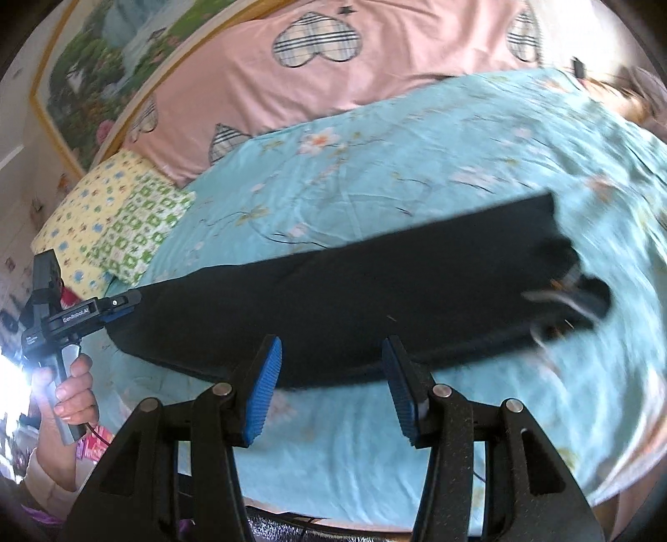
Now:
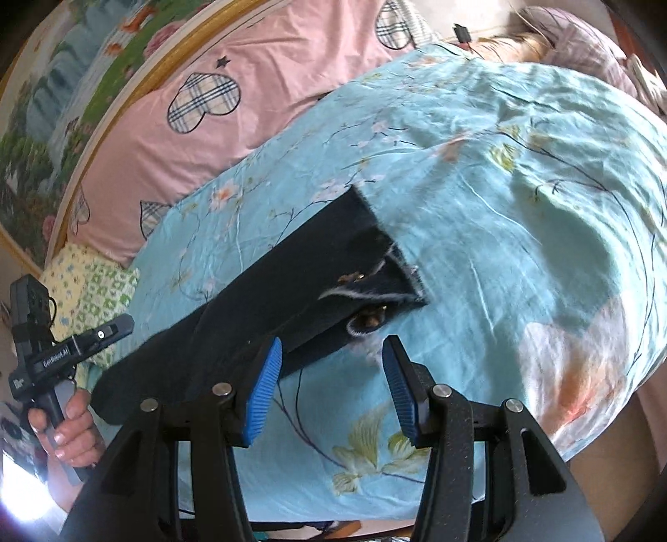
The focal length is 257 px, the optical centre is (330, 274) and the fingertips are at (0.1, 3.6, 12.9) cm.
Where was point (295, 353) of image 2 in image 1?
[460, 350]
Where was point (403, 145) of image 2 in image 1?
[550, 162]
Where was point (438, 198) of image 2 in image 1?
[597, 233]
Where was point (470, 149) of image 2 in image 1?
[621, 199]
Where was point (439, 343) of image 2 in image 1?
[599, 369]
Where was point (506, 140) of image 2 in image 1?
[645, 204]
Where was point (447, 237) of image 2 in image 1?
[604, 274]
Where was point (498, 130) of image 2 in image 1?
[640, 192]
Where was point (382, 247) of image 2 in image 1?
[567, 262]
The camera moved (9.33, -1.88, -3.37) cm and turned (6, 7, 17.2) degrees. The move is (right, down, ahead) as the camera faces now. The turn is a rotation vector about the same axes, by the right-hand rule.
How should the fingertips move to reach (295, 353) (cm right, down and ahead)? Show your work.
In image 1: (460, 350)
Lens distortion: too large to triangulate
Depth ≈ 16.0 cm
Right of the camera ≈ -2.3 cm
Down from the camera ≈ 5.1 cm
Offset = (right, down, depth) − fingertips = (-2.3, 5.1, 16.0) − (0.1, 3.6, 12.9) = (-2.4, 1.5, 3.1) cm
Would closing now pinch that exact spot? no
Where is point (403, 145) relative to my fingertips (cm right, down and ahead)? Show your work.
In image 1: (550, 162)
Lens distortion: too large to triangulate
Depth ≈ 25.9 cm
Right of the camera ≈ 8.3 cm
Down from the camera ≈ -14.8 cm
Offset = (right, down, depth) − fingertips = (8.3, -14.8, 25.9) − (0.1, 3.6, 12.9) = (8.2, -18.4, 13.0) cm
Would closing now pinch that exact spot? no
